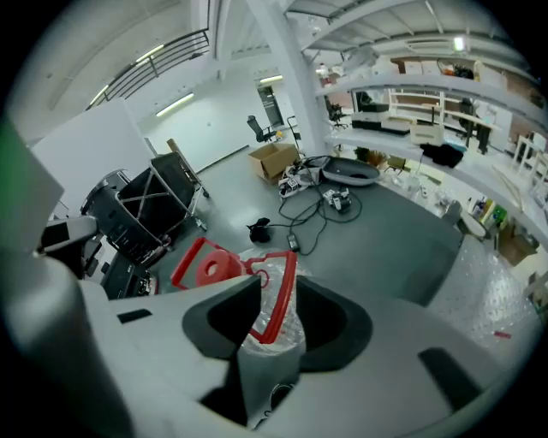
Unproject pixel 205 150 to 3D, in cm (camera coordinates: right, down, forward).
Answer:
(-239.4, -223.5, 383.9)

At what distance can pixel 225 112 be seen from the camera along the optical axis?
3422 millimetres

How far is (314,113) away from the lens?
95.5 cm

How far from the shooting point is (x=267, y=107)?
5244 millimetres

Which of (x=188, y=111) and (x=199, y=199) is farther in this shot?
(x=188, y=111)

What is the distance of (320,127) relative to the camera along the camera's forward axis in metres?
1.041

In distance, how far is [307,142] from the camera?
47.40 inches

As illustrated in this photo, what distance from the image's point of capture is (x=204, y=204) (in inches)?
68.04

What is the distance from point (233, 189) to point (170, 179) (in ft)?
2.624

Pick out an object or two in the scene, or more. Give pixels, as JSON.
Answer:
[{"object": "red handle", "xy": [288, 273]}]

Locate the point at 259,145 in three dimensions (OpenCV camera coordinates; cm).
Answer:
(-58.7, -258.9, 439.1)

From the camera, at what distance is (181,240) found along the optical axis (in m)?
1.223

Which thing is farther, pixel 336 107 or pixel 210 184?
pixel 336 107

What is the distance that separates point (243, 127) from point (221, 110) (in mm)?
946

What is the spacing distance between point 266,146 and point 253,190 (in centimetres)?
72.7

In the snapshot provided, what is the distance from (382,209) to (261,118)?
4.830 metres

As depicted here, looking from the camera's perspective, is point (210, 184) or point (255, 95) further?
point (255, 95)

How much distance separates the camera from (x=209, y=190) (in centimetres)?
209.0
